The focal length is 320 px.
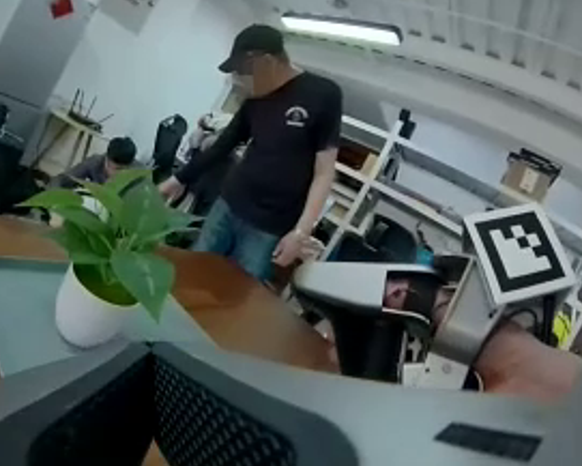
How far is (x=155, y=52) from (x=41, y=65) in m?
1.245

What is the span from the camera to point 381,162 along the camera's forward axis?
2.868 meters

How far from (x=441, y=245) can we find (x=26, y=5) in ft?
15.176

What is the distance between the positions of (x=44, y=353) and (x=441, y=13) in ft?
11.150

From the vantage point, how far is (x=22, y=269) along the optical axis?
13.26 inches

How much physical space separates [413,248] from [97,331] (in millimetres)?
1498

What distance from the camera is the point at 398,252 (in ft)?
5.332

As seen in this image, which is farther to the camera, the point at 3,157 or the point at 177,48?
the point at 177,48

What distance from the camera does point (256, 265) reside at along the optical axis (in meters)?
1.315

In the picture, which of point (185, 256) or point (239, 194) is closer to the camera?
point (185, 256)

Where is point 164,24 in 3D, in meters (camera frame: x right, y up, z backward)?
(-1.010, 1.880, -2.387)

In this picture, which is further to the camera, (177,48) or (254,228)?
(177,48)

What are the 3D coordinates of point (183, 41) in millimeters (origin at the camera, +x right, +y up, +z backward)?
(-931, 1872, -2713)

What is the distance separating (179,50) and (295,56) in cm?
174.7

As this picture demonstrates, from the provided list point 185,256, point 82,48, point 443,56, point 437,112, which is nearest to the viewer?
point 185,256

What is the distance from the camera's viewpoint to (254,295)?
0.899 metres

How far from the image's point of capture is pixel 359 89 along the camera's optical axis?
388.8cm

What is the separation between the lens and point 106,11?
1.871m

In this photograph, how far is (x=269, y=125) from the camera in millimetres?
1203

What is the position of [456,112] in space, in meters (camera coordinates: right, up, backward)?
(1.727, 1.121, -3.273)

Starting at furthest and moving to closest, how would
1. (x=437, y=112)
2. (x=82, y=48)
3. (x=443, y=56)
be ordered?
(x=437, y=112) → (x=443, y=56) → (x=82, y=48)

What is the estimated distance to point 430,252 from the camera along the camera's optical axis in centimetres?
285.8

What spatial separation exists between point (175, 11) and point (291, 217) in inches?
95.75
